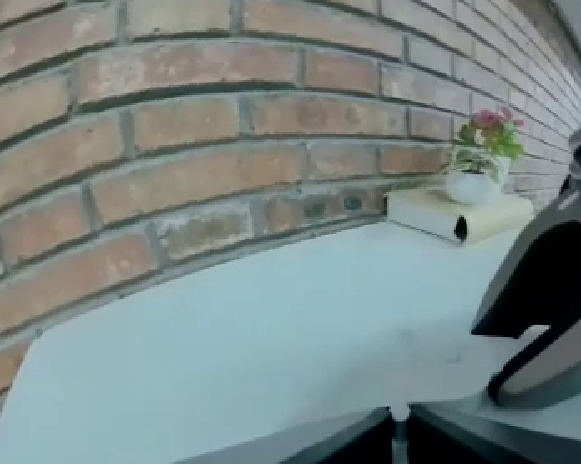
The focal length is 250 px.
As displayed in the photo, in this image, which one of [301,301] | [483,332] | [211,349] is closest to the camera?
[483,332]

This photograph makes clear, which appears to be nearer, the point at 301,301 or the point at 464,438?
the point at 464,438

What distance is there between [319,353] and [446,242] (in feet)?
0.74

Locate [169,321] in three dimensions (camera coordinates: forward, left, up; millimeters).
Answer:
(216, 107, -71)

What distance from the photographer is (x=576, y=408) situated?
1.99 inches

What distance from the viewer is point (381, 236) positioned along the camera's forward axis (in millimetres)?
324

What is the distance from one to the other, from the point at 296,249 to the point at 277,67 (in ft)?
0.70

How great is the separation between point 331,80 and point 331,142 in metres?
0.08

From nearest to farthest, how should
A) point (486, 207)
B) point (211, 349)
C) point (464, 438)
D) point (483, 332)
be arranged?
point (464, 438), point (483, 332), point (211, 349), point (486, 207)

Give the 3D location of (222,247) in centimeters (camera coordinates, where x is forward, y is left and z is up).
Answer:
(31.4, 7.9, -1.7)

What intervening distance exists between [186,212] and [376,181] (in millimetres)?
258

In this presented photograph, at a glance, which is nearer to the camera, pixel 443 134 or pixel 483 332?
pixel 483 332

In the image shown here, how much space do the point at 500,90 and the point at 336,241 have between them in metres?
0.55

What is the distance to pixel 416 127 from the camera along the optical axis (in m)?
0.38

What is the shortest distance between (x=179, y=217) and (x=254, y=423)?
9.12 inches

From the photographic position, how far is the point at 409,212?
332mm

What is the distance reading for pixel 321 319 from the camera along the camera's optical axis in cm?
18.0

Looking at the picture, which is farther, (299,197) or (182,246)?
(299,197)

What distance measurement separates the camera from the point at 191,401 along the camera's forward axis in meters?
0.13

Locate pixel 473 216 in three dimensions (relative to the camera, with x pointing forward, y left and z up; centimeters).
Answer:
(25.4, -21.5, 2.9)

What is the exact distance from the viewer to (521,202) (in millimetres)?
301

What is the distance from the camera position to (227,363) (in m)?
0.15

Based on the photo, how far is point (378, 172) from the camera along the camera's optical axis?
14.52 inches
